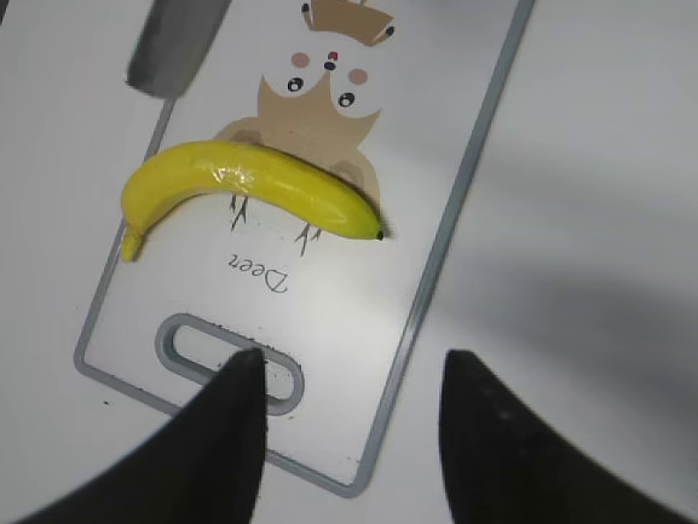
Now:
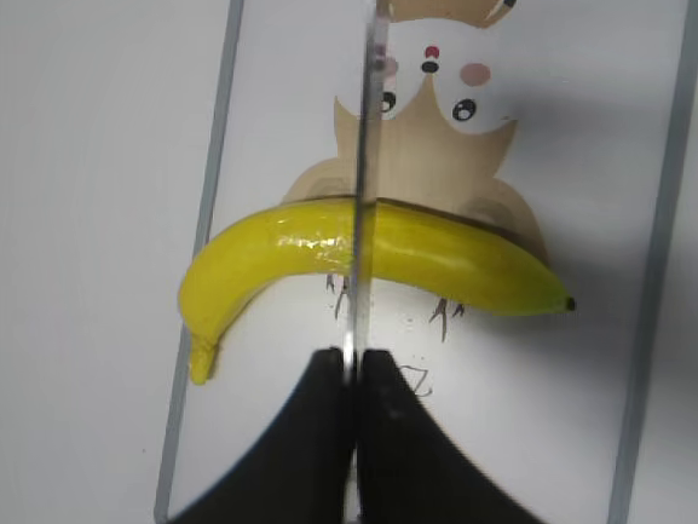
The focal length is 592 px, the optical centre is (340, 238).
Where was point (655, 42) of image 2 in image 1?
[473, 78]
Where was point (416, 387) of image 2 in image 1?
[276, 286]
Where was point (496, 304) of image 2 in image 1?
[334, 228]
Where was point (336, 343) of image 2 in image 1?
[230, 248]
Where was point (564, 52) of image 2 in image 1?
[416, 73]
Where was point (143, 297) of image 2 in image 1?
[98, 194]
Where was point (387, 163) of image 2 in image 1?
[289, 127]
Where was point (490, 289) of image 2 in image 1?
[331, 217]
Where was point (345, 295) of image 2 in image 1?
[241, 215]
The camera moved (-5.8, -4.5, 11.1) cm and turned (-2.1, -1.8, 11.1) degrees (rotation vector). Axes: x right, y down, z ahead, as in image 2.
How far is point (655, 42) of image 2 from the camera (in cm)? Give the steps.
Same point in image 1: (473, 78)
Lens distortion: small
Corrected for the turn = (473, 78) rotated by (2.1, 1.8, -11.1) degrees = (458, 28)
Shift in x = 458 - 655 = -197 px
Pixels from centre = 458 - 340 = 118 px
Depth = (focal length * move right - pixels from centre * move ahead) / shift = (592 * (-5.8) - 118 * 11.1) / (-197) = (-3433.6 - 1309.8) / (-197) = -4743.4 / (-197) = 24.1 cm
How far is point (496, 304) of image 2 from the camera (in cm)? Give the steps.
Same point in image 1: (334, 228)
Lens distortion: small
Corrected for the turn = (334, 228) rotated by (2.1, 1.8, -11.1) degrees = (349, 206)
Shift in x = 349 - 496 = -147 px
Pixels from centre = 349 - 340 = 9 px
Depth = (focal length * move right - pixels from centre * move ahead) / shift = (592 * (-5.8) - 9 * 11.1) / (-147) = (-3433.6 - 99.9) / (-147) = -3533.5 / (-147) = 24.0 cm
